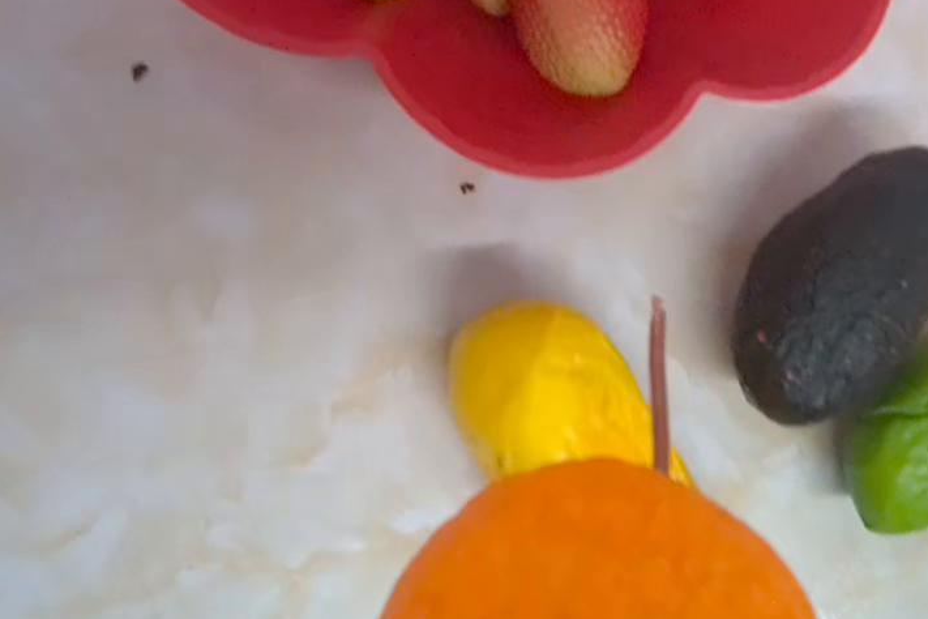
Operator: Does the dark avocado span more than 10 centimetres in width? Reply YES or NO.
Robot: NO
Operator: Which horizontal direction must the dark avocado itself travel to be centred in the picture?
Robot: left
